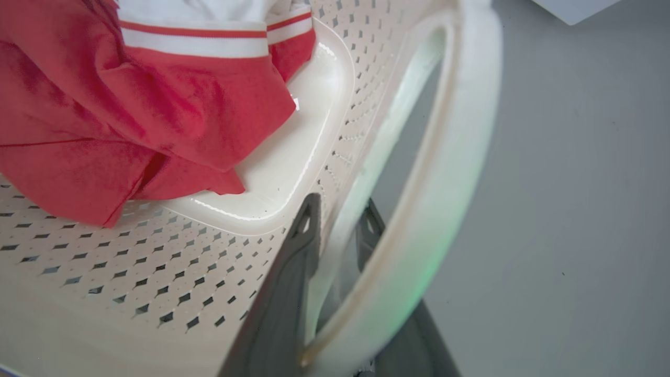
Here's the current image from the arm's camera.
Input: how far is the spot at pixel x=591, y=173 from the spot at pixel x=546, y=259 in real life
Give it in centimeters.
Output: 15.2 cm
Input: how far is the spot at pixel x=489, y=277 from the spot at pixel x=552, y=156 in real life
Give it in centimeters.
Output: 20.9 cm
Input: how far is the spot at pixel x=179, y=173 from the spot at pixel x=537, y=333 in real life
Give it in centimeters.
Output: 53.4 cm
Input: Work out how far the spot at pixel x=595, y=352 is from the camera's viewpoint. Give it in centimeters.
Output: 38.9 cm
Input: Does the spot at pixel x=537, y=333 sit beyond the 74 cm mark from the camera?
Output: No
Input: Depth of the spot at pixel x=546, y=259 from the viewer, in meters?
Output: 0.387 m
